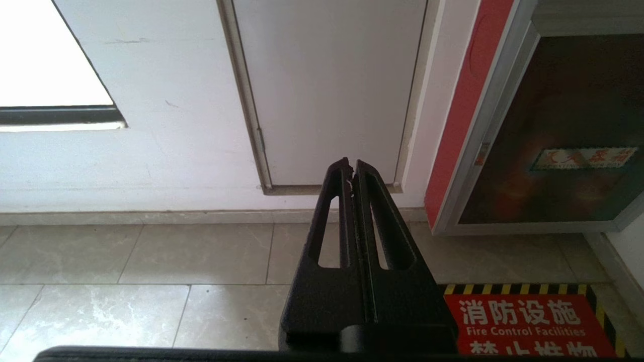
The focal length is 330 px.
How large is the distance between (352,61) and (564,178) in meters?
0.735

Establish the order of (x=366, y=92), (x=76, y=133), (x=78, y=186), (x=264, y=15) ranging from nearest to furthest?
(x=264, y=15), (x=366, y=92), (x=76, y=133), (x=78, y=186)

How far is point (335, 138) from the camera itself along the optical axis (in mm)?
1167

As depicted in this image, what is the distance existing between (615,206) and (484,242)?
431 millimetres

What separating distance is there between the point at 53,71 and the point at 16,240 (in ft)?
2.899

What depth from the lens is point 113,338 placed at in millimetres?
1175

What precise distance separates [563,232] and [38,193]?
206.7cm

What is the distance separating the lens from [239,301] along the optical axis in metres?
1.236

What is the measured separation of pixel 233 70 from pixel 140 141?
460mm

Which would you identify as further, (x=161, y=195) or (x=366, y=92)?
(x=161, y=195)

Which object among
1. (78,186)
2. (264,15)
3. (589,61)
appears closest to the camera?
(589,61)

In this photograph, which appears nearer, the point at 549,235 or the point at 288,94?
the point at 288,94

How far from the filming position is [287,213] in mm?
1419

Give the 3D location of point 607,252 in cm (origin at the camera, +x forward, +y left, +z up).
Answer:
(123.9, -108.0, -25.1)

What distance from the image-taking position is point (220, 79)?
97.3 cm

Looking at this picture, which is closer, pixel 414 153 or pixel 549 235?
pixel 414 153

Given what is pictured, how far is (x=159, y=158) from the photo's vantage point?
1.209 m

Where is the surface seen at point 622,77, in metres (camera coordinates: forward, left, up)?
(0.753, -0.689, 0.246)

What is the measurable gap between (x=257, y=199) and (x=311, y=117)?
0.453 meters

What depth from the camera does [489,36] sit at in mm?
762

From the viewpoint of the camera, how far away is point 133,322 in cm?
120.1

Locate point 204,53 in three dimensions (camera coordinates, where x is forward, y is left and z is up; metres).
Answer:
(0.914, 0.321, 0.366)

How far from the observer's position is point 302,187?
53.08 inches
